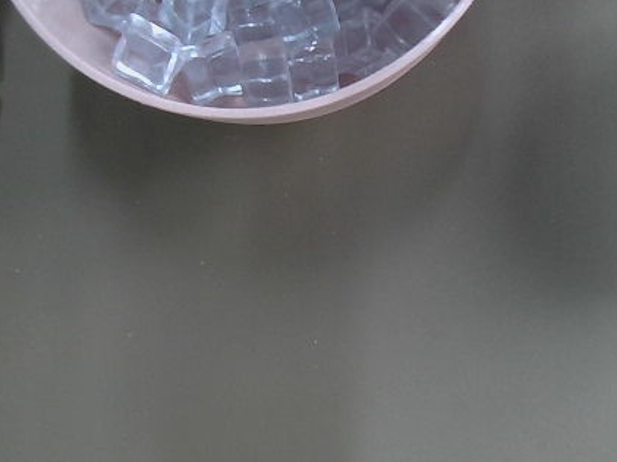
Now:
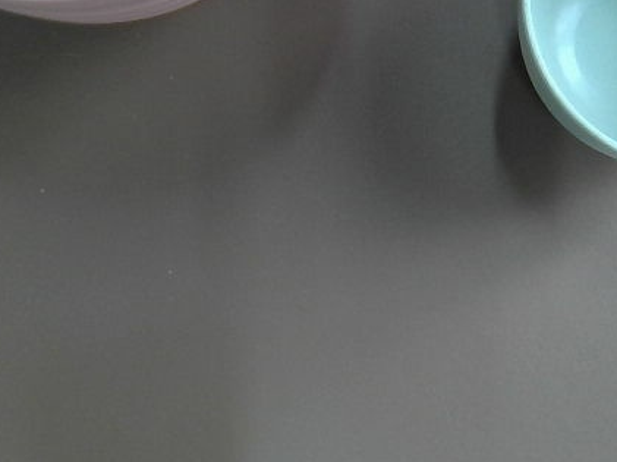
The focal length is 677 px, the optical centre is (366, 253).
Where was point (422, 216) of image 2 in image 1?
[558, 295]
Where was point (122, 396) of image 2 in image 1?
[269, 456]
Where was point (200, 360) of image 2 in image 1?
[341, 425]
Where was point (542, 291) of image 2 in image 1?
out of view
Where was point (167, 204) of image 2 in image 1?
[314, 277]
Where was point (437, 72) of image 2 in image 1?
[575, 154]
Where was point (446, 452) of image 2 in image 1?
out of view
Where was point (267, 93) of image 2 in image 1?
[410, 173]
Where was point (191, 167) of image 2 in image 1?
[337, 243]
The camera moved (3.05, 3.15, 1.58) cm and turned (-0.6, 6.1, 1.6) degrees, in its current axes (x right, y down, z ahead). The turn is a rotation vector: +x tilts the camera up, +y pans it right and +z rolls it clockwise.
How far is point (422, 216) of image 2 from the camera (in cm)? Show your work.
Match in image 1: (558, 295)
Lens distortion: small
Corrected for the turn = (558, 295) rotated by (0.6, -6.1, -1.6) degrees = (483, 283)
Parallax in y = 283 - 216 = 67 px
Pixels from centre = 283 - 253 = 30 px
Depth = (focal length * move down - pixels from centre * move ahead) / parallax = (677 * 3.15 - 30 * 1.58) / 67 = (2132.55 - 47.4) / 67 = 2085.15 / 67 = 31.1 cm
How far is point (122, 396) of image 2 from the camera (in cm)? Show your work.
Match in image 1: (269, 456)
Lens distortion: small
Corrected for the turn = (269, 456) rotated by (0.6, -6.1, -1.6) degrees = (200, 456)
Parallax in x = 200 - 122 = 78 px
Pixels from centre = 200 - 366 = -166 px
Depth = (focal length * move right - pixels from centre * move ahead) / parallax = (677 * 3.05 - (-166) * 1.58) / 78 = (2064.85 - (-262.28)) / 78 = 2327.13 / 78 = 29.8 cm
